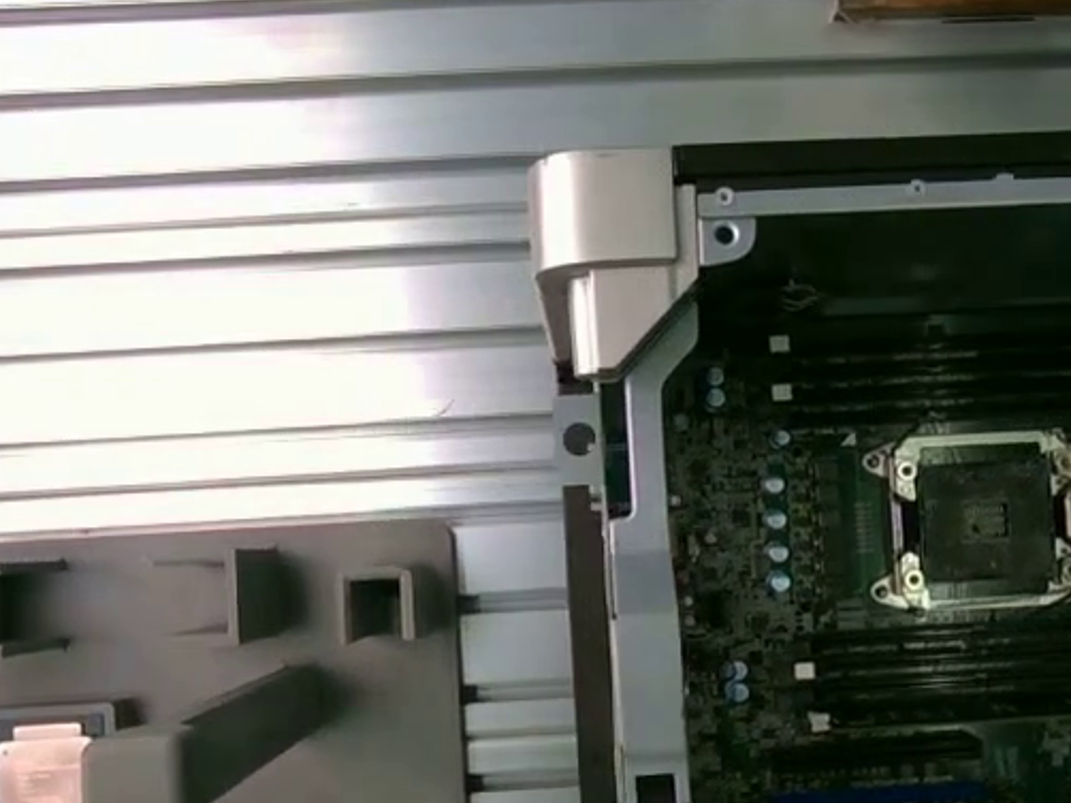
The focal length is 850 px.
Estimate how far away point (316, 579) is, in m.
0.37
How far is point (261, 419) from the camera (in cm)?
38.0
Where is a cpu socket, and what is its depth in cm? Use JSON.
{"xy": [980, 522], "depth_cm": 36.2}
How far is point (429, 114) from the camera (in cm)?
38.6
